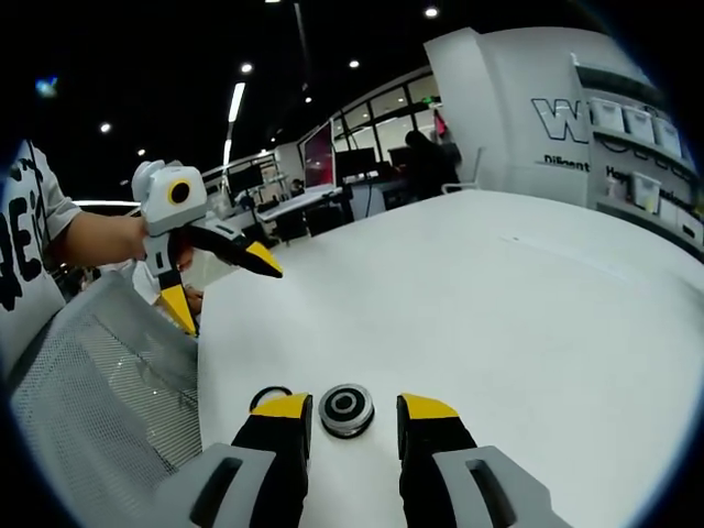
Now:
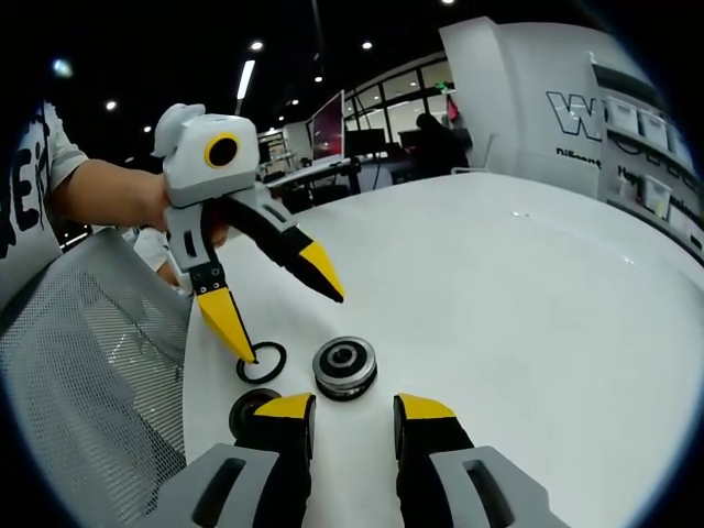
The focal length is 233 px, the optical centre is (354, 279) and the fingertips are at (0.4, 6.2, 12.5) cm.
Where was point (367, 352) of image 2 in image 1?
[365, 398]
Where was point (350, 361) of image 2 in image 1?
[350, 407]
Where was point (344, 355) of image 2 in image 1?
[346, 402]
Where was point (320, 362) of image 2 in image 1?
[325, 407]
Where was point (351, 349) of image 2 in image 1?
[351, 396]
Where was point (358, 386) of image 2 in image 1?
[358, 427]
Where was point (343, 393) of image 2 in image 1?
[345, 432]
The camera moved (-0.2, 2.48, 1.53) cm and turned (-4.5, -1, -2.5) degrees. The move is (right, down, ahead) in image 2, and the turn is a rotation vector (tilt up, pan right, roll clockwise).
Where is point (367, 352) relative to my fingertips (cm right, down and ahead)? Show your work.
Match in image 1: (365, 398)
Lens distortion: too large to triangulate
Estimated depth ≈ 14.6 cm
Right of the camera ≈ 0.9 cm
Down from the camera ≈ 4.8 cm
Offset = (right, down, depth) - fingertips = (0.9, 4.8, 14.6) - (0.4, 6.2, 12.5) = (0.5, -1.4, 2.1) cm
Is that point where the fingertips would close? no
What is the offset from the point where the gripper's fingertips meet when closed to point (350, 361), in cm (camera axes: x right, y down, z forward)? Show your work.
Match in image 1: (350, 407)
Lens distortion: too large to triangulate
Estimated depth ≈ 14.0 cm
Right of the camera ≈ -0.3 cm
Down from the camera ≈ 5.2 cm
Offset = (right, down, depth) - fingertips = (-0.3, 5.2, 14.0) - (0.4, 6.2, 12.5) = (-0.7, -1.0, 1.5) cm
Is that point where the fingertips would close? maybe
